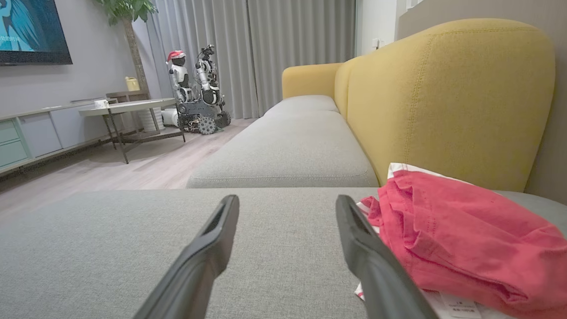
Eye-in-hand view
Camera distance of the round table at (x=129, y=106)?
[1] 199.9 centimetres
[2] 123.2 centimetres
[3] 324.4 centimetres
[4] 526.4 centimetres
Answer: 1
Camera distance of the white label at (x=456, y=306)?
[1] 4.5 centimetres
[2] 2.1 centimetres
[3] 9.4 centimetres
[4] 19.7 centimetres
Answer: 4
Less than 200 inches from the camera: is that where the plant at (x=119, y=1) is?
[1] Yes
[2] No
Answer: 1
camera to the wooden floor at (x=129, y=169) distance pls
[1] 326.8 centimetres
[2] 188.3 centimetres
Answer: 2
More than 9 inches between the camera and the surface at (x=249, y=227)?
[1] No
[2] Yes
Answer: 2
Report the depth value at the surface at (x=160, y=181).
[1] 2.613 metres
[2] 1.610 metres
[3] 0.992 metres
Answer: 2
